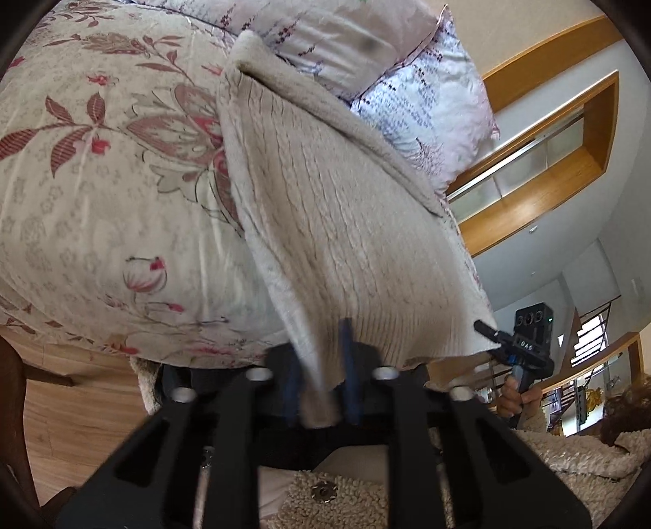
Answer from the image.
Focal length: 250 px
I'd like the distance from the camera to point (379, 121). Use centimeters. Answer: I'd say 46.9 centimeters.
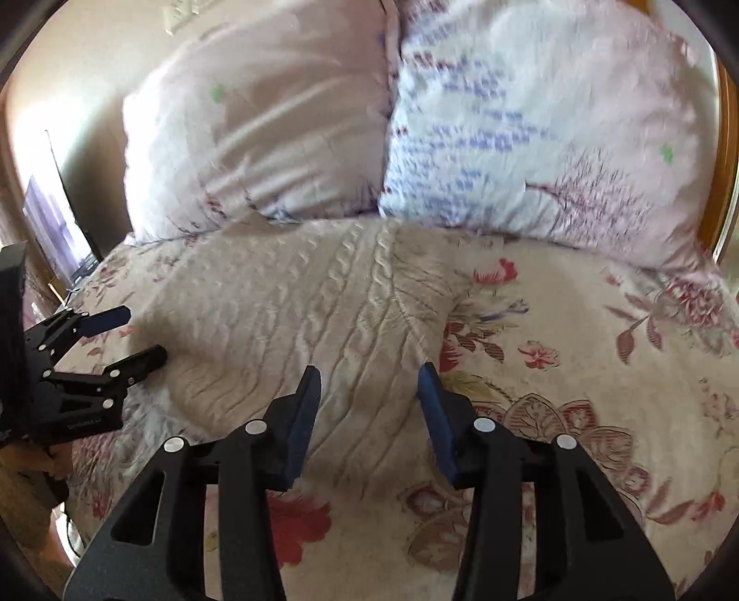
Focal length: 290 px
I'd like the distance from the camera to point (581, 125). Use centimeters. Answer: I'd say 16.5 centimeters.
